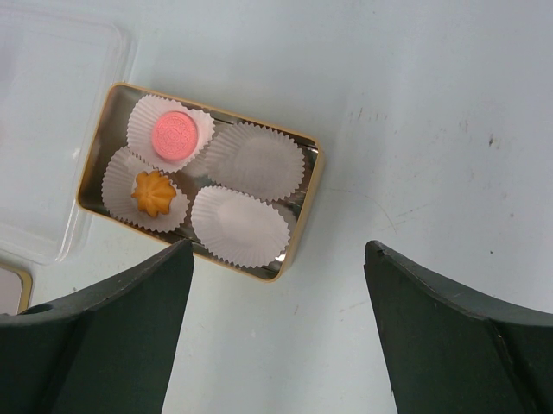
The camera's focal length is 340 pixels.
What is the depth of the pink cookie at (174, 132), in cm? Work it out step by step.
Real span: about 4.3 cm
Edge pixels: (174, 111), (174, 160)
Span in the image = 160 - 111 = 49 px
Distance = focal length * real span / span in the image = 340 * 4.3 / 49 = 29.8 cm
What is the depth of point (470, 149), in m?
0.27
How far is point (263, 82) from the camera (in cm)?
30.8
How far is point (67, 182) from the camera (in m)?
0.35
